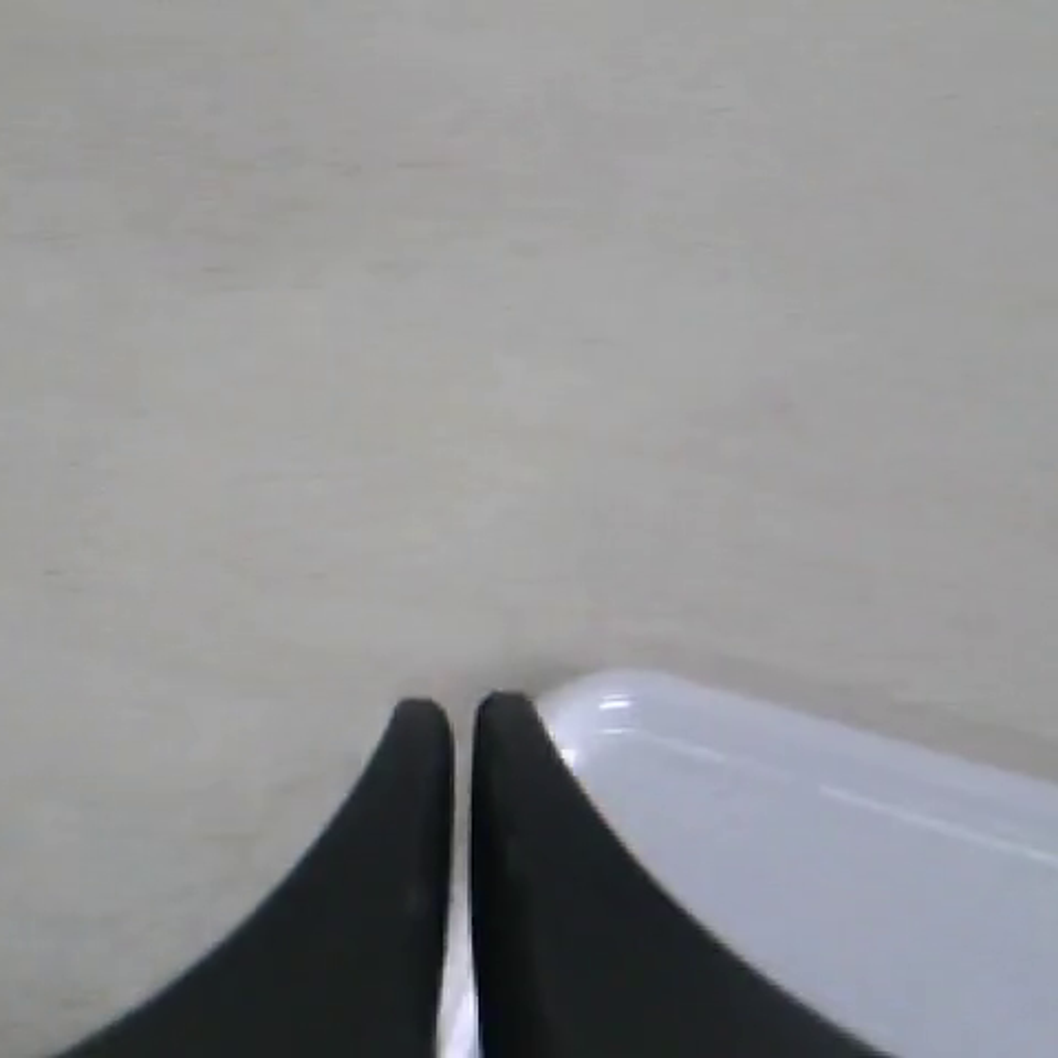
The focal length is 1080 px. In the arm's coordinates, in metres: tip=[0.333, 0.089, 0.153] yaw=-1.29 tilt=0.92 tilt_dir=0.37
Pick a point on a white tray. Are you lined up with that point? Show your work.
White tray: pixel (959, 909)
Where the gripper would land if lowered vertically: (521, 980)
Offset right in the picture ≈ 0.104 m
Offset up in the picture ≈ 0.015 m
Picture right, in the arm's axes = (cos(yaw), sin(yaw)) = (cos(-1.29), sin(-1.29)) = (0.277, -0.961)
Picture up, in the arm's axes = (-sin(yaw), cos(yaw)) = (0.961, 0.277)
Move = offset right · picture right + offset up · picture up = 0.104 · (0.277, -0.961) + 0.015 · (0.961, 0.277) = (0.043, -0.096) m
Target = tip + move = (0.333, 0.089) + (0.043, -0.096) = (0.376, -0.007) m
Distance to move = √(0.043² + (-0.096)²) = 0.105 m
Lined up (within 0.02 m)? 0.105 ≥ 0.02, so no
